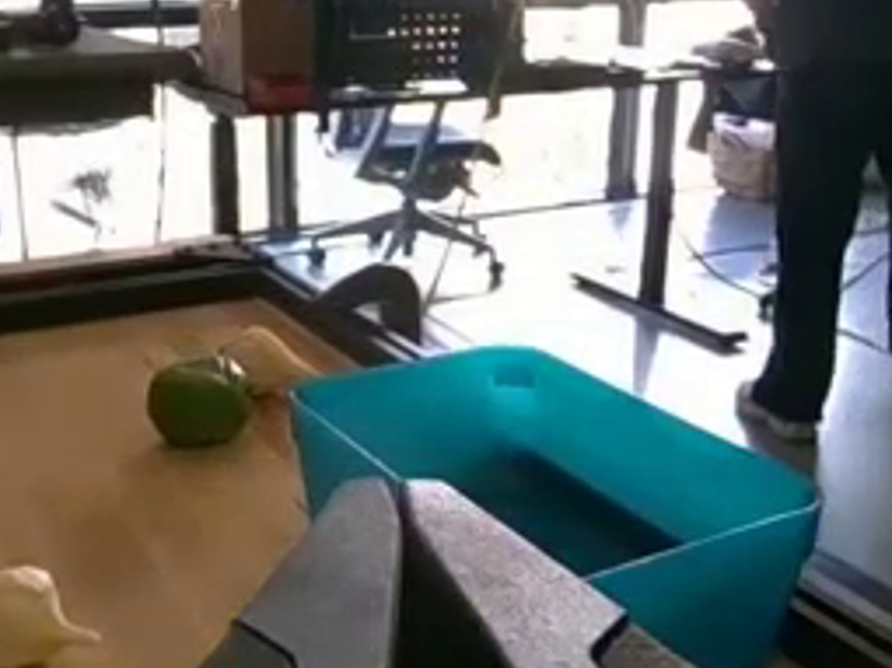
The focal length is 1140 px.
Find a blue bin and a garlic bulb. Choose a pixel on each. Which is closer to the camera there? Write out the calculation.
Blue bin: at (659, 508), depth: about 45.3 cm
Garlic bulb: at (29, 631), depth: about 39.5 cm
Depths: 39.5 < 45.3
Closer: garlic bulb
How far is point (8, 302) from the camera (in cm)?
77.1
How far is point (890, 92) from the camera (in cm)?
233.9
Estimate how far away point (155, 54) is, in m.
1.111
